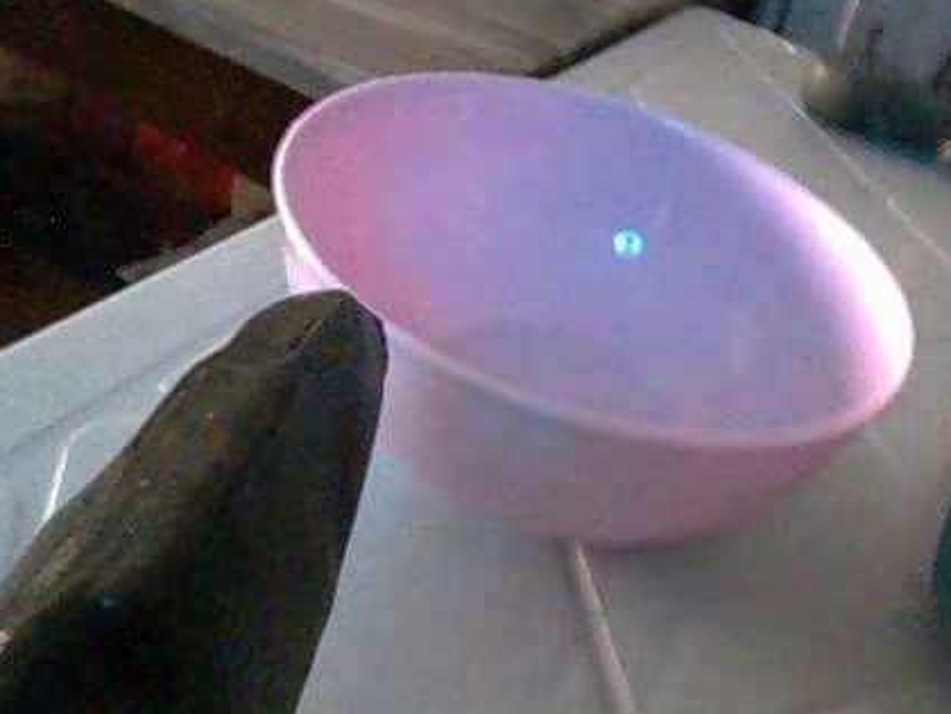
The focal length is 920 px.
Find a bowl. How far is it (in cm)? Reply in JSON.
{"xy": [644, 334], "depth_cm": 25.5}
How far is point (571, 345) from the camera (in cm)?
25.9
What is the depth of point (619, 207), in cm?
25.5
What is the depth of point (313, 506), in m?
0.079
